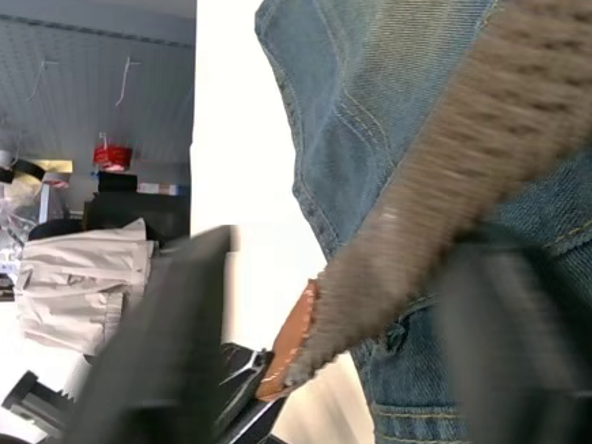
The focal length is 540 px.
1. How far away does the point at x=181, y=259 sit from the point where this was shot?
8.3 centimetres
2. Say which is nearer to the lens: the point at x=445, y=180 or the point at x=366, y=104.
the point at x=445, y=180
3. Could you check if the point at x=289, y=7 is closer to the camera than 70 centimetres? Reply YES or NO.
YES
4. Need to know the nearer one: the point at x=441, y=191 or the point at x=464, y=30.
the point at x=441, y=191
